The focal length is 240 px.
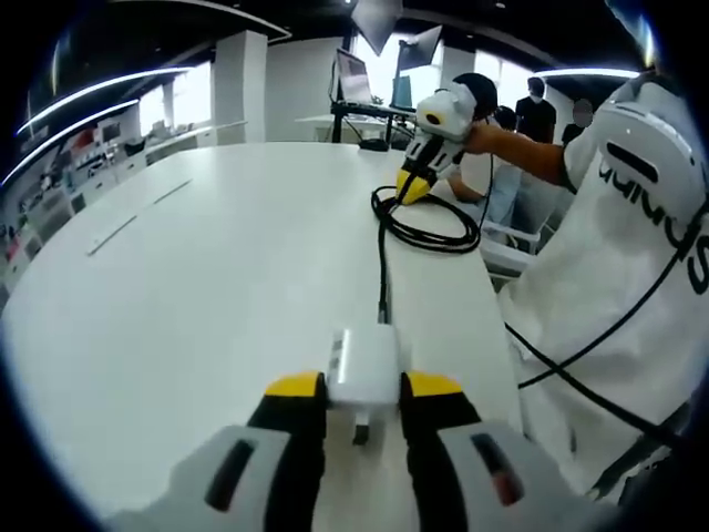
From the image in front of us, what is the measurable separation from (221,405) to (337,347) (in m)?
0.085

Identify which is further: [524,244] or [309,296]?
[524,244]

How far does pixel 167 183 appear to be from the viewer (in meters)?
0.407

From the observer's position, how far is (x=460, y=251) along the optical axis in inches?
9.78

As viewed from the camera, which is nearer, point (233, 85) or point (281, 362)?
point (281, 362)

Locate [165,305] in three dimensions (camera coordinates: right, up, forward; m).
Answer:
(-0.176, -0.037, 0.156)

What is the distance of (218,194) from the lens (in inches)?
13.50

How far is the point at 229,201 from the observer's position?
0.320 m

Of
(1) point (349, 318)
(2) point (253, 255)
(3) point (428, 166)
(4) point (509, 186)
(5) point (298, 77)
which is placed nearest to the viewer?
(1) point (349, 318)

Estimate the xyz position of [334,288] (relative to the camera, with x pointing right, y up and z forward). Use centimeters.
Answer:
(-2.1, -2.0, 19.4)

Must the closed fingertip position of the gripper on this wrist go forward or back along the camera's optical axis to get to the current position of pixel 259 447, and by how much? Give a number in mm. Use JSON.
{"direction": "back", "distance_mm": 77}

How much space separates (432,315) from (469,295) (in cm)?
4.9

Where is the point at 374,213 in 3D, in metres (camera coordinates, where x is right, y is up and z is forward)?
(0.020, 0.066, 0.296)

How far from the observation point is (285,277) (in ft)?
0.656

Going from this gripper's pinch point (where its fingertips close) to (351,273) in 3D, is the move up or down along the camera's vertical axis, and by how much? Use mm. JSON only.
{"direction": "up", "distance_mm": 43}

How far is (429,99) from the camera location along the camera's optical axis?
0.254 metres

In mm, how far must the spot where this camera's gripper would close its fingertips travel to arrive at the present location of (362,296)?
70

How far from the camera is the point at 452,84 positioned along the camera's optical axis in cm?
24.0

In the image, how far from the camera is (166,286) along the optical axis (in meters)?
0.172

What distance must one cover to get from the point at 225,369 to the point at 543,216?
1028 mm

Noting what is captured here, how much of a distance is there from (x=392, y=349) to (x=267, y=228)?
0.213 meters

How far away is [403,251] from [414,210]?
0.116 metres

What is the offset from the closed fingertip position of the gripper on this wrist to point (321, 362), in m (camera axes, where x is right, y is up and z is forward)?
(-0.022, -0.013, 0.015)

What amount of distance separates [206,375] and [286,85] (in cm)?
554.7

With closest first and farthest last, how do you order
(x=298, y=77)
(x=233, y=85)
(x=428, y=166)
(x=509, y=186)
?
(x=428, y=166)
(x=509, y=186)
(x=233, y=85)
(x=298, y=77)

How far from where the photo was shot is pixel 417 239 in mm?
258

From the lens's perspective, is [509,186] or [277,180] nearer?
[277,180]
